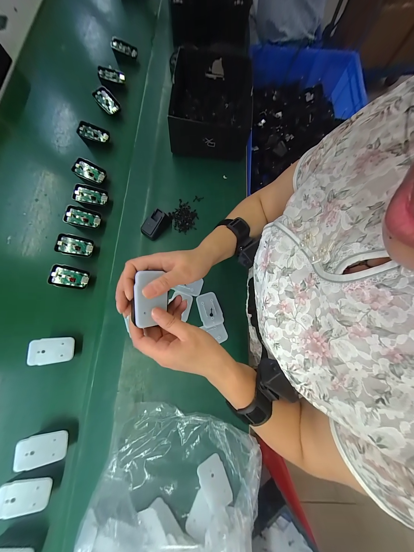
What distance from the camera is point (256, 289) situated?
0.951 feet

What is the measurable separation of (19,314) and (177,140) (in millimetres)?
666

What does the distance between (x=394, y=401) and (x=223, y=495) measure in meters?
0.339

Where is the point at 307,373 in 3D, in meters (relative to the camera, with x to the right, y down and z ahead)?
(0.111, 0.107, 0.207)

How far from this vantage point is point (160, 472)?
1.039ft

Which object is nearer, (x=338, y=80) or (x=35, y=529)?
(x=35, y=529)

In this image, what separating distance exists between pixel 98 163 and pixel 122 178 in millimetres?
67

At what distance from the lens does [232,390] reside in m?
0.233

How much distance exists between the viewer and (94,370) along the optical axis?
14.78 inches

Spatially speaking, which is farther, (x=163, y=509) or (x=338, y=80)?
(x=338, y=80)

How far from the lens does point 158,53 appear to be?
1.684ft

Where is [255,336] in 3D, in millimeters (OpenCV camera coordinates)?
(96, 120, 374)

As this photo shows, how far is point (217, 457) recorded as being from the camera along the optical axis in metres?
0.332

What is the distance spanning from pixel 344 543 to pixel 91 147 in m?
1.827

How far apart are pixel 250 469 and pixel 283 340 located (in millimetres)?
258

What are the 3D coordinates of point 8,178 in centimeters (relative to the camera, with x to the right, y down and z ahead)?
(-56.1, -27.6, 53.2)

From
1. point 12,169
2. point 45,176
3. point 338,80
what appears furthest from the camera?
point 338,80

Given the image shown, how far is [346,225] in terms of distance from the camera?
183 mm

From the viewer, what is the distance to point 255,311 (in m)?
0.367

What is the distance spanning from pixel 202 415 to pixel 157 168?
596 millimetres

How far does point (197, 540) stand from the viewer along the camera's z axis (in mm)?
290

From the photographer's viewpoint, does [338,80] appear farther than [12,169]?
Yes

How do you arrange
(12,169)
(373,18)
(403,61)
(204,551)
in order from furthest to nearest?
1. (403,61)
2. (373,18)
3. (12,169)
4. (204,551)
